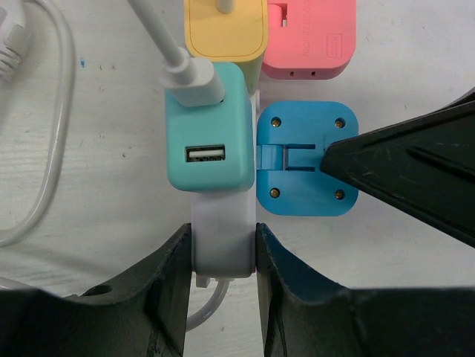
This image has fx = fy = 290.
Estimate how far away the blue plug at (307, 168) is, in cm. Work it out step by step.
Real size ≈ 6.3 cm
Edges: (307, 101), (307, 216)
Apparent size = 216 - 101 = 115 px
Depth = focal length * real size / apparent size = 290 * 6.3 / 115 = 15.9 cm
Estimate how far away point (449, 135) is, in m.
0.110
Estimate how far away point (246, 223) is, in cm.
13.1
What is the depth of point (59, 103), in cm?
17.7
